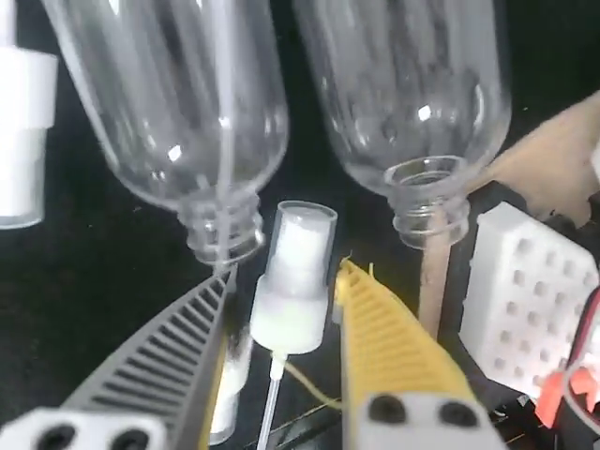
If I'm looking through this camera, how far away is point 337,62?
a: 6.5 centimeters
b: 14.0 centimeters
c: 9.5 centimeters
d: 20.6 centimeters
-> c
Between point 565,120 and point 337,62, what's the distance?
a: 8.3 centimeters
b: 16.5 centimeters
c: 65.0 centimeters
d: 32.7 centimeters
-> a
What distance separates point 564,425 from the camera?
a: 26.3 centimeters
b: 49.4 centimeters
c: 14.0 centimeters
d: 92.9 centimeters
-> c
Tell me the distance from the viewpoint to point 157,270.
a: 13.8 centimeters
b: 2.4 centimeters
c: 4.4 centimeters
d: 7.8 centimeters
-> a
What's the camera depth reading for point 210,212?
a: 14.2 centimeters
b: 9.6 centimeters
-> b
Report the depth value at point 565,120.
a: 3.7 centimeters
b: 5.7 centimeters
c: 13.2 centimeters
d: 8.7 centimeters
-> c
